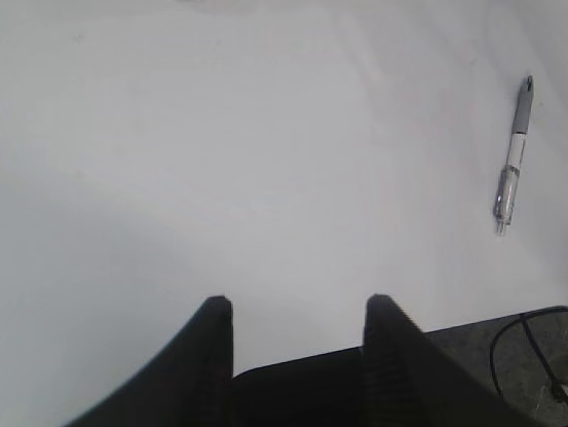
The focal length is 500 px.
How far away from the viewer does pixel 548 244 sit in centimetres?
47.8

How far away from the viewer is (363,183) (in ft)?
1.392

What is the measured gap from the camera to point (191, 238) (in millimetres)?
386

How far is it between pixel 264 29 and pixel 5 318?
0.281 meters

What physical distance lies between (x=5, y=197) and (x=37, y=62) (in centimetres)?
9.6

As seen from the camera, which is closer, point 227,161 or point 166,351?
point 166,351

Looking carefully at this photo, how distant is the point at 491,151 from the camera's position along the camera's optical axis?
0.458 metres

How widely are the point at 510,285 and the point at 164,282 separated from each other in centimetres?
31.1

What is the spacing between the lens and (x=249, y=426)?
1.488 ft

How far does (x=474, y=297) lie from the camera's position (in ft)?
1.503

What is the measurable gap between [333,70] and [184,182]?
15.3cm

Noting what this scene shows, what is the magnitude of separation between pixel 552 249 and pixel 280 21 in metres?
0.327

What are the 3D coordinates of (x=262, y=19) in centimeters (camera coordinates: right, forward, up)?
(-1.7, 39.6, 15.3)

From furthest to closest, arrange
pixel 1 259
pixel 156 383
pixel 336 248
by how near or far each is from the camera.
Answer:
pixel 336 248, pixel 1 259, pixel 156 383

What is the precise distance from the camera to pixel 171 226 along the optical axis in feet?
1.251

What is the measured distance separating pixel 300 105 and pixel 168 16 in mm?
119

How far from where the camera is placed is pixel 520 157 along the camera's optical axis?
0.458m

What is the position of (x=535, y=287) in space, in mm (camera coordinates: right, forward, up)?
(235, 476, -69)

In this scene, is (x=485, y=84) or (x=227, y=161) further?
(x=485, y=84)

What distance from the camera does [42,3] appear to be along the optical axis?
0.353m

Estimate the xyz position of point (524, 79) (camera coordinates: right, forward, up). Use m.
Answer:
(0.222, 0.465, 0.124)

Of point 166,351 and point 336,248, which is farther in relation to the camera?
point 336,248

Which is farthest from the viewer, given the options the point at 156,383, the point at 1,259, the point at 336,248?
the point at 336,248
